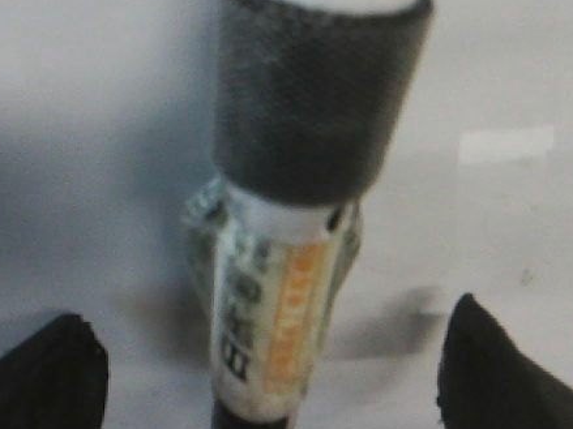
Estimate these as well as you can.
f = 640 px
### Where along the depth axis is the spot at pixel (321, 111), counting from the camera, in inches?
I'd estimate 2.8 in.

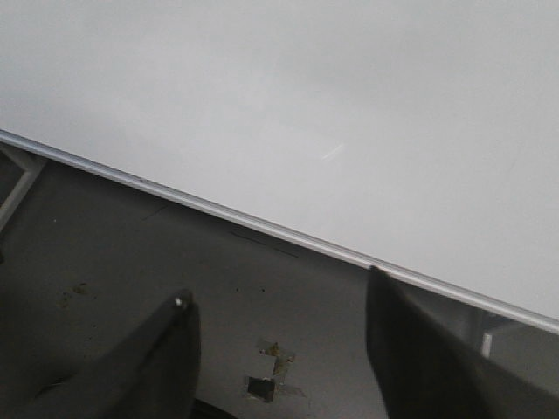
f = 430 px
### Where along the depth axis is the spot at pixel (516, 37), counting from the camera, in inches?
I'd estimate 12.0 in.

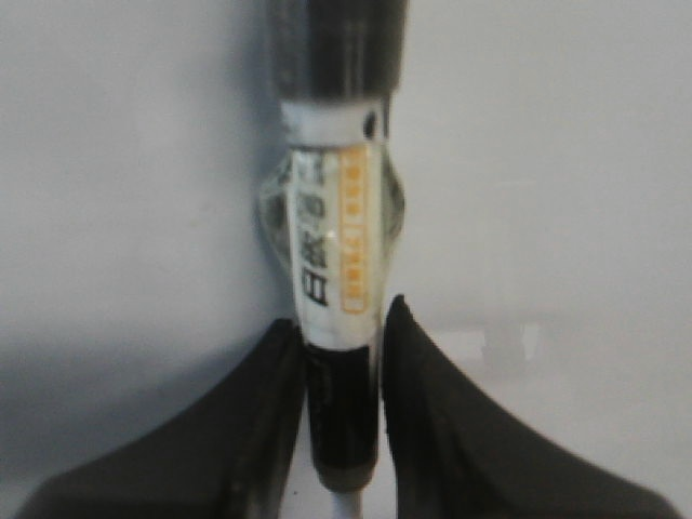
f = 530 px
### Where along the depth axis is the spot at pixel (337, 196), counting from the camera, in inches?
I'd estimate 4.1 in.

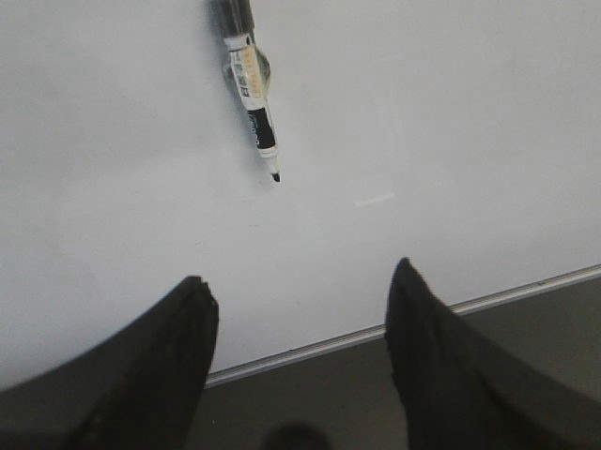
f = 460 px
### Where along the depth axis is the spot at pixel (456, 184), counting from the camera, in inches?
I'd estimate 15.7 in.

